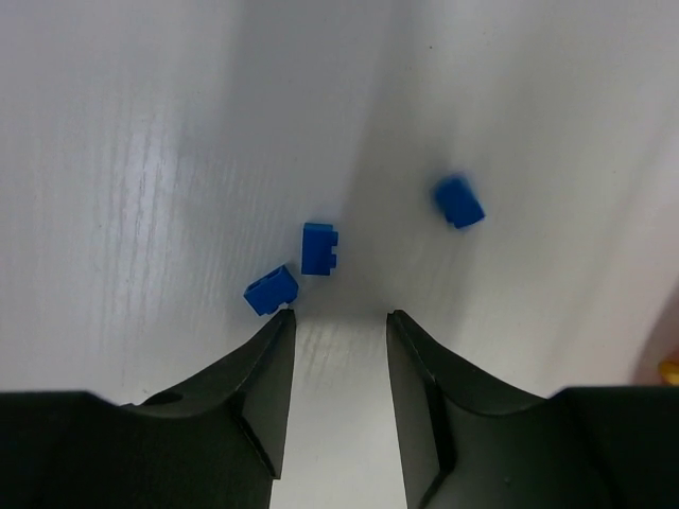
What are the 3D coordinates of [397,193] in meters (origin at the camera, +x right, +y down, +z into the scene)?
(0.016, -0.021, 0.136)

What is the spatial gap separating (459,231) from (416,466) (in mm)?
77

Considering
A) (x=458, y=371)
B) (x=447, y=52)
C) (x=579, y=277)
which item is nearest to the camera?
(x=458, y=371)

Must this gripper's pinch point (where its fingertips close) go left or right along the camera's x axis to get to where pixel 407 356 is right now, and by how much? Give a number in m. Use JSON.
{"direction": "right", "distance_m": 0.018}

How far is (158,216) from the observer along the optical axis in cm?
13.6

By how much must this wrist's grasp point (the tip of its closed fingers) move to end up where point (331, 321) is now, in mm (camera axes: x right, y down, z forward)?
(-3, 1, 2)

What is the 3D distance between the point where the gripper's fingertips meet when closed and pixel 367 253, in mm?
26

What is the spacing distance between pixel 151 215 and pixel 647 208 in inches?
6.54

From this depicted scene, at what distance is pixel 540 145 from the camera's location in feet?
0.433

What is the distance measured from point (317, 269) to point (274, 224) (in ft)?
0.068

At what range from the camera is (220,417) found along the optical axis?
6.4 cm

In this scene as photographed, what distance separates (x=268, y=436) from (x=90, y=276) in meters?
0.091

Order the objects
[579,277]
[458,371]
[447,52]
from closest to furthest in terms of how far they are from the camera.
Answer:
1. [458,371]
2. [447,52]
3. [579,277]

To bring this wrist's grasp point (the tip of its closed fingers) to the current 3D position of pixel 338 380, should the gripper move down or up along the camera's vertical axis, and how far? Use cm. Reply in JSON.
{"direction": "down", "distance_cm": 2.5}

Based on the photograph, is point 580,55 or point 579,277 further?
point 579,277

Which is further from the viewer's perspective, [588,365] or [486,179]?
[588,365]

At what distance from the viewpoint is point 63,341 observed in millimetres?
150

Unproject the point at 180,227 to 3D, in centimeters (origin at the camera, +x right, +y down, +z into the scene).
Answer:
(-5.5, -1.1, 13.7)

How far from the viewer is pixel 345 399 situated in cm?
16.3

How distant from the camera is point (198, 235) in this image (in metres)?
0.139

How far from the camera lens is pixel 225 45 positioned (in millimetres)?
119

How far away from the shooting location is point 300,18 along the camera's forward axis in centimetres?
11.8

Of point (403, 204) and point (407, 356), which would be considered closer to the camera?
point (407, 356)

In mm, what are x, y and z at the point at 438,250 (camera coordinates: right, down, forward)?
(31, -3, 143)

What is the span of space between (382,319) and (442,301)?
0.074 ft

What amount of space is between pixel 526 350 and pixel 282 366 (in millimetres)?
96

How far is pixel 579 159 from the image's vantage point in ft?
0.439
